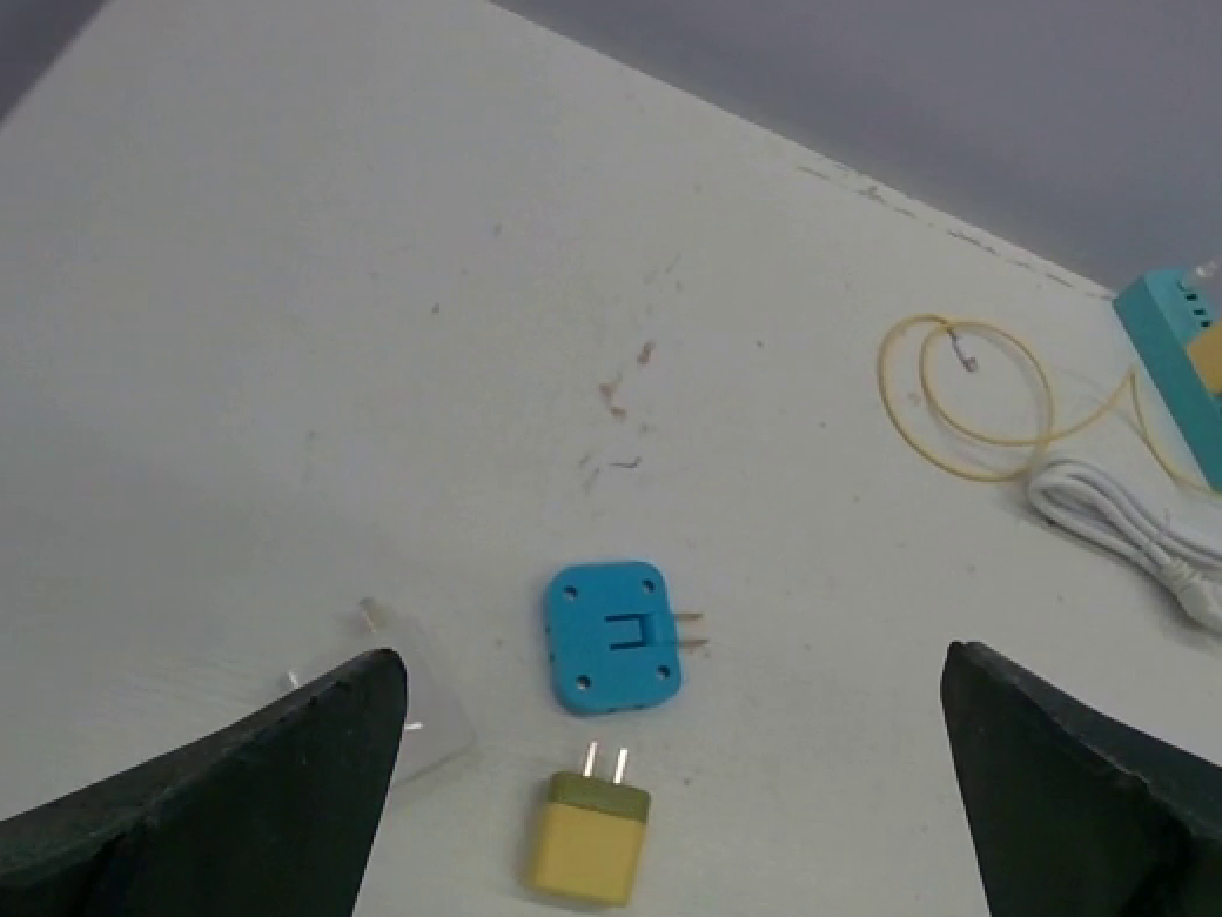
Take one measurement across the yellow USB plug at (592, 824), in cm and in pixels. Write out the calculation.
Real span: about 4.5 cm
Opposite edges: (575, 899), (604, 778)
Apparent span = sqrt((604 - 575)^2 + (899 - 778)^2) = 124 px
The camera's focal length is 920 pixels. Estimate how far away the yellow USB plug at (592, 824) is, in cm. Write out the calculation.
Depth = focal length * real span / apparent span = 920 * 4.5 / 124 = 33.4 cm
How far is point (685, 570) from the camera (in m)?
0.439
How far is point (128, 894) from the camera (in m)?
0.077
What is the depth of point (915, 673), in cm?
46.1
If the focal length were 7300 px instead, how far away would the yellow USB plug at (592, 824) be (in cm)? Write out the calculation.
Depth = focal length * real span / apparent span = 7300 * 4.5 / 124 = 264.9 cm
